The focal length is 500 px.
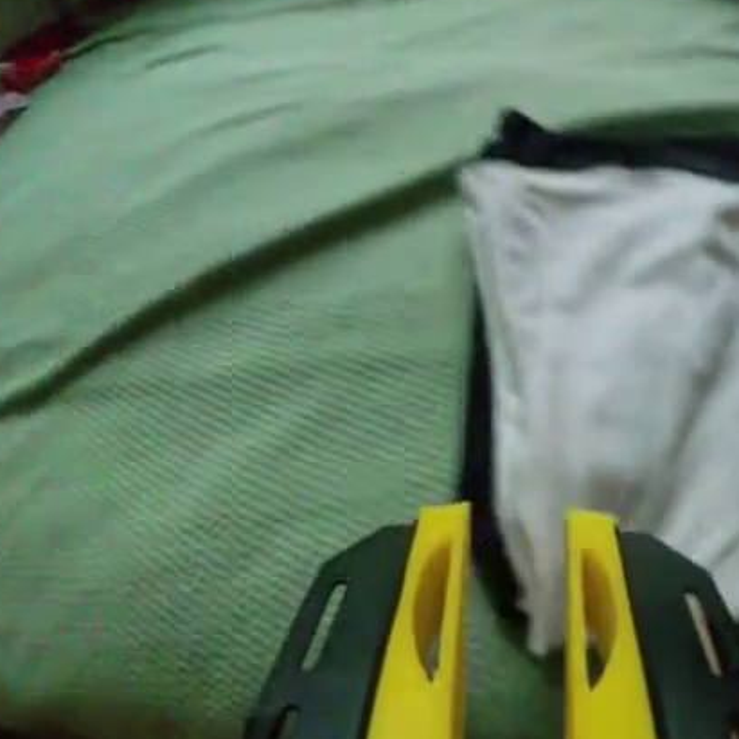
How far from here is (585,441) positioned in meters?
0.225

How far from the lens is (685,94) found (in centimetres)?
49.8

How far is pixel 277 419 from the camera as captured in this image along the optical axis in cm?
31.8

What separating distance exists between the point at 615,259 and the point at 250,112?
0.460m

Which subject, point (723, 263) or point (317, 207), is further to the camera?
point (317, 207)

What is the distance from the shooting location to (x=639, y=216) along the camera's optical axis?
1.002 ft

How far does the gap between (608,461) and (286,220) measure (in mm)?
327

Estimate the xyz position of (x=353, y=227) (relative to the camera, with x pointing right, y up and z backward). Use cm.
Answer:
(-1.5, 10.8, -39.6)

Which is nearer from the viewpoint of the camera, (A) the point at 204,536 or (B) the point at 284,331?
(A) the point at 204,536

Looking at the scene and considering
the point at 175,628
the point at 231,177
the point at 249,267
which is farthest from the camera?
the point at 231,177

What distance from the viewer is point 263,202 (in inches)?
17.99

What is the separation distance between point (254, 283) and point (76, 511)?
19.9 centimetres

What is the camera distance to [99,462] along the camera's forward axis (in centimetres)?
33.6

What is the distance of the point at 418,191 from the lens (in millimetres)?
399

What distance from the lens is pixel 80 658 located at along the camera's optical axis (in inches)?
10.33

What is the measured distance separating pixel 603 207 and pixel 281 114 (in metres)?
0.380

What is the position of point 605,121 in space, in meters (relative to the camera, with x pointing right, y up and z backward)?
(0.192, 0.239, -0.415)

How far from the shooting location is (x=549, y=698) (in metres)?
0.195

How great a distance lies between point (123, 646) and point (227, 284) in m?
0.255

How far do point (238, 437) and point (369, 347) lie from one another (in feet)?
0.324

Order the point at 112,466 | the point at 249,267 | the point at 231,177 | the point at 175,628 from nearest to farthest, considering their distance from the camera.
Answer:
the point at 175,628 → the point at 112,466 → the point at 249,267 → the point at 231,177

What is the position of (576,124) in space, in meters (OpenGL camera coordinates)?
(0.163, 0.228, -0.413)

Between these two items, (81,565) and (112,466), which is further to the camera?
(112,466)
